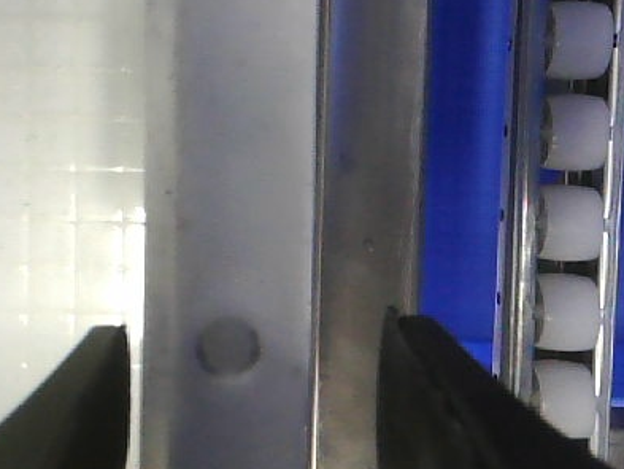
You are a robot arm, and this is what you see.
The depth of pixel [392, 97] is 282 mm.
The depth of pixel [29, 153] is 288 mm.
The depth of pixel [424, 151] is 279 mm.
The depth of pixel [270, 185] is 88 mm.
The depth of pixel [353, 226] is 284 mm.
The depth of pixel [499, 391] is 108 mm.
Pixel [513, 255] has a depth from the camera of 323 mm.
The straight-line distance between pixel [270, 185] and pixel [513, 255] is 250 mm.
